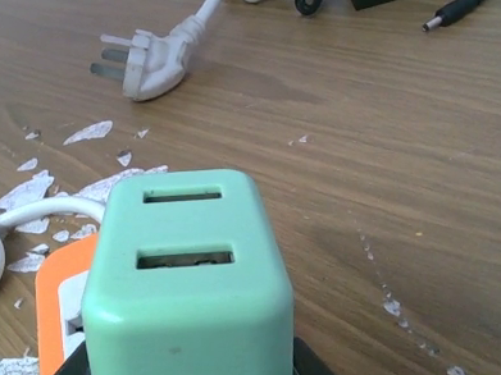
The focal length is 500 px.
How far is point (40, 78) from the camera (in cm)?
32.4
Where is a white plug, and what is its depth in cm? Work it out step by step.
Position in the image: (155, 60)
Edges: (97, 74), (191, 53)
Apparent size = √((191 − 97)² + (74 − 53)²) = 96 px
Real size ≈ 4.9 cm
Depth = focal length × real size ÷ apparent size = 500 × 4.9 ÷ 96 = 25.5 cm
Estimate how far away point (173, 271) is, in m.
0.06
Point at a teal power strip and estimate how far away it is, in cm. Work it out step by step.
Position in the image: (188, 295)
Edges: (86, 334), (292, 334)
Apparent size = 292 − 86 = 206 px
Real size ≈ 2.6 cm
Depth = focal length × real size ÷ apparent size = 500 × 2.6 ÷ 206 = 6.3 cm
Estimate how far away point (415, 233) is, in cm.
15.7
